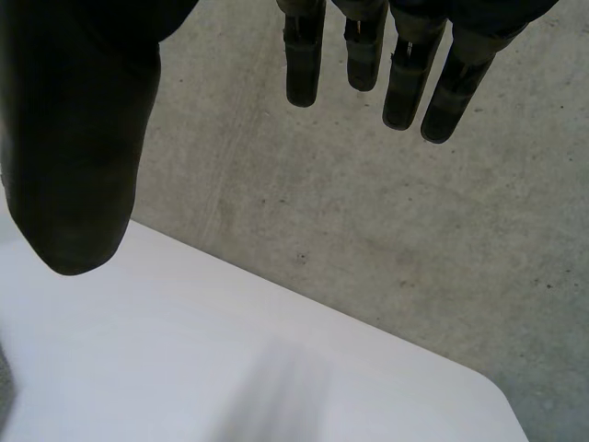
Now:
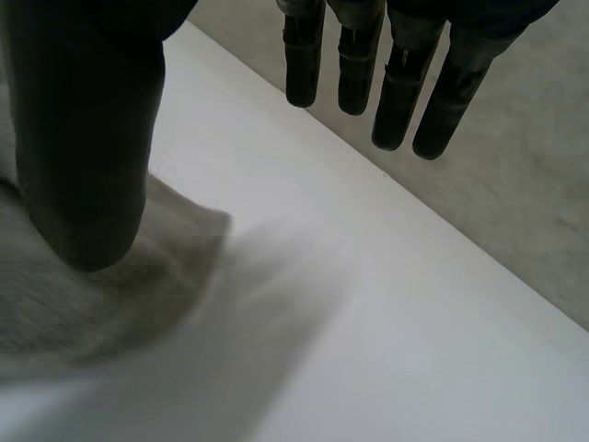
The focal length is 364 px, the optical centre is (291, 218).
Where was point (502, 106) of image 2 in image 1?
[331, 208]
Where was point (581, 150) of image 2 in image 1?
[394, 228]
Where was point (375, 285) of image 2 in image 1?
[254, 421]
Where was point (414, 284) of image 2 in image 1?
[290, 398]
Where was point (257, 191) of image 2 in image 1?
[138, 372]
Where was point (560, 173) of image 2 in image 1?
[388, 247]
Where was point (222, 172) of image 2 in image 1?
[103, 368]
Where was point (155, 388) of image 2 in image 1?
out of view
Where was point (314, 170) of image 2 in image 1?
[192, 316]
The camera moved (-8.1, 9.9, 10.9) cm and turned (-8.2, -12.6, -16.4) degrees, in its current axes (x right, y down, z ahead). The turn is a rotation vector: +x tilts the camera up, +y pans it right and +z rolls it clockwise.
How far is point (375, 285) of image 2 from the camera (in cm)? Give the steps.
Same point in image 1: (254, 421)
Lens distortion: small
Corrected for the turn = (254, 421) rotated by (8.2, 12.6, 16.4) degrees = (288, 350)
Shift in x = 288 − 375 = -87 px
Pixels from centre = 288 − 291 = -3 px
Depth = (focal length × move right − pixels from centre × move ahead) ÷ shift = (364 × (-8.1) − (-3) × 10.9) ÷ (-87) = (-2948.4 − (-32.7)) ÷ (-87) = -2915.7 ÷ (-87) = 33.5 cm
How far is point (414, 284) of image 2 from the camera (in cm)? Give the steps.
Same point in image 1: (290, 398)
Lens distortion: small
Corrected for the turn = (290, 398) rotated by (8.2, 12.6, 16.4) degrees = (326, 343)
Shift in x = 326 − 414 = -88 px
Pixels from centre = 326 − 291 = 35 px
Depth = (focal length × move right − pixels from centre × move ahead) ÷ shift = (364 × (-8.1) − 35 × 10.9) ÷ (-88) = (-2948.4 − 381.5) ÷ (-88) = -3329.9 ÷ (-88) = 37.8 cm
